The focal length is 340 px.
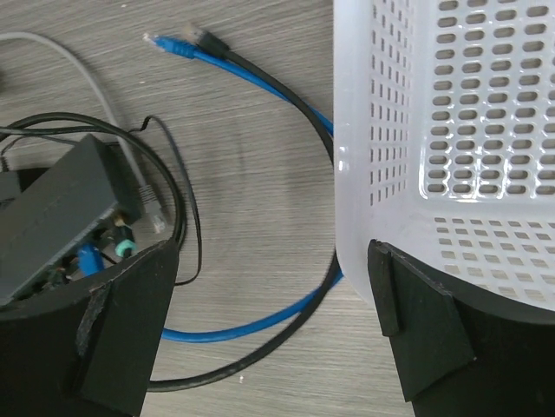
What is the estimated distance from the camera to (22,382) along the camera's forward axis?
6.4cm

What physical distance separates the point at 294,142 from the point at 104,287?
0.192m

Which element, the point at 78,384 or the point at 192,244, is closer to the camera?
the point at 78,384

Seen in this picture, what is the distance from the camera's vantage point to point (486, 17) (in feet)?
0.671

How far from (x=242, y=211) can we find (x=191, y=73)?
0.120m

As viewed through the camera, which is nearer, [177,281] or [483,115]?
[483,115]

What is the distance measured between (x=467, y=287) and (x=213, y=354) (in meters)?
0.279

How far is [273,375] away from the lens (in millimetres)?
303

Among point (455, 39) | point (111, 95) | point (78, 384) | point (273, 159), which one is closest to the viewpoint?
point (78, 384)

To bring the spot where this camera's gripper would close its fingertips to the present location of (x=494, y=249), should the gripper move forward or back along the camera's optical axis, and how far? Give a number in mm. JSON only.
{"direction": "forward", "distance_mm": 42}

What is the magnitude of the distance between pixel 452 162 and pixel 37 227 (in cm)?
30.6

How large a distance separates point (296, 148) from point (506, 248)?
15.2 cm

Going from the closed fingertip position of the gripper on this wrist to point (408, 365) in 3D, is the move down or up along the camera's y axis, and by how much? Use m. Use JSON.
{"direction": "down", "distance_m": 0.033}

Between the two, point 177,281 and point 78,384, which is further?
point 177,281

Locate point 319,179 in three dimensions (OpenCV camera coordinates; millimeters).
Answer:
(31, -22, 258)

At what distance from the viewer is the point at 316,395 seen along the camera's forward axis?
0.292 metres

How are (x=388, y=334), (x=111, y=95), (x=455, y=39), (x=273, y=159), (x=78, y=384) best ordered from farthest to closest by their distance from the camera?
(x=111, y=95), (x=273, y=159), (x=455, y=39), (x=388, y=334), (x=78, y=384)

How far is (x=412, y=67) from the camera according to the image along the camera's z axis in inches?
8.43

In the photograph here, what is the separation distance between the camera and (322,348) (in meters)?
0.282

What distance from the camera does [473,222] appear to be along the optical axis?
216mm

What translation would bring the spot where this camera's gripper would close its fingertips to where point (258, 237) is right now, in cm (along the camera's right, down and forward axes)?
(-1.4, 0.6, 13.4)

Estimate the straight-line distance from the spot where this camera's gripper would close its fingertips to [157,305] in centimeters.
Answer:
5.2

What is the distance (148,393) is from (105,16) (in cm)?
36.7

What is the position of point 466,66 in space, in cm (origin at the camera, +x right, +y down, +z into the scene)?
(11.9, -9.0, 21.4)

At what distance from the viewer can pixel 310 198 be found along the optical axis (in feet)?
0.863

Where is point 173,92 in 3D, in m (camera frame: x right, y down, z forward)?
(-0.088, -0.097, 0.284)

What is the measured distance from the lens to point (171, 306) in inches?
12.81
